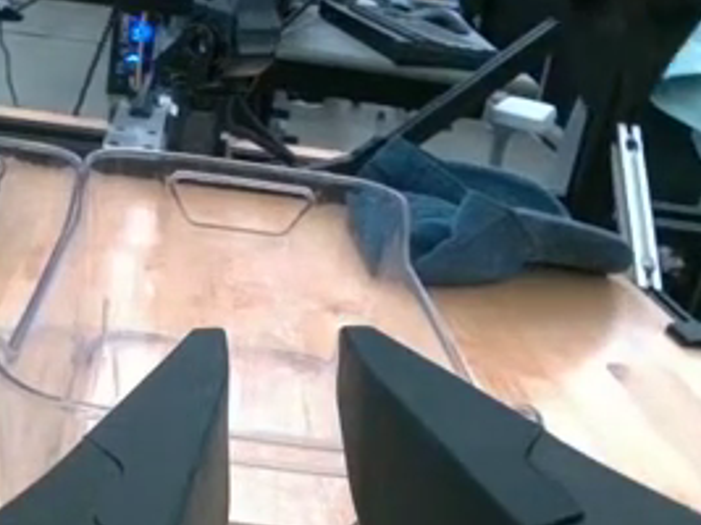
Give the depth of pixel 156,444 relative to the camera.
7.3 centimeters
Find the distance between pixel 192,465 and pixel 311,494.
32.9 centimeters
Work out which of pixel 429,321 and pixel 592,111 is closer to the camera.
Pixel 429,321
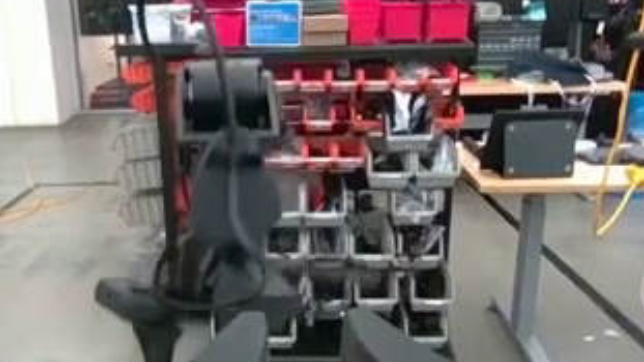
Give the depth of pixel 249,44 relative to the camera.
227.0 centimeters
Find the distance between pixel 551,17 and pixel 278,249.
364.8 centimeters
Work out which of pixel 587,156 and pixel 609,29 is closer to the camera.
Pixel 587,156
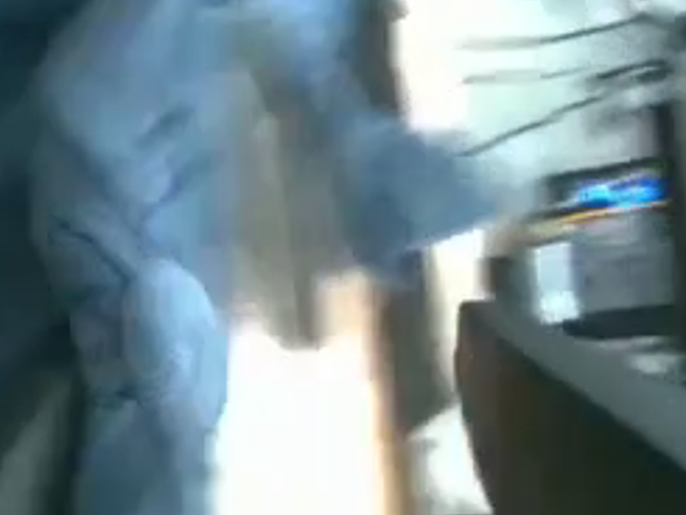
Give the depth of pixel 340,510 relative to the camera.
45.0 centimeters
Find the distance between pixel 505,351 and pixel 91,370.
4.2 centimeters
